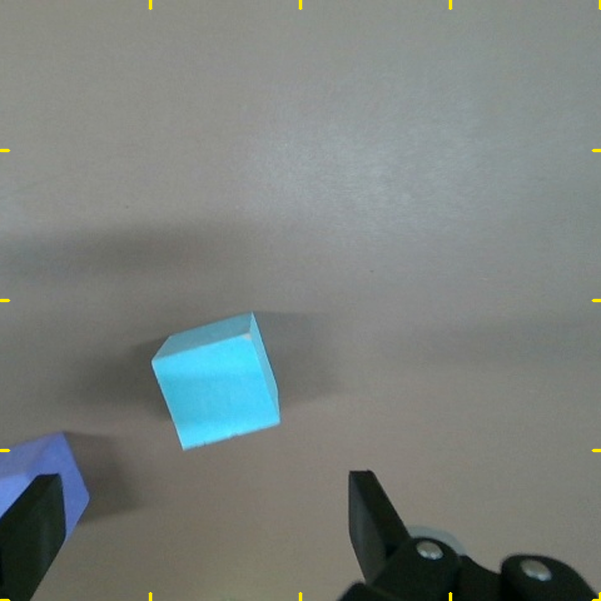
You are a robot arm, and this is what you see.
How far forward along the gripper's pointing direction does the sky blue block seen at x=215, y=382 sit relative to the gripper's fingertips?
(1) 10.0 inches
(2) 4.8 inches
(2) 4.8 inches
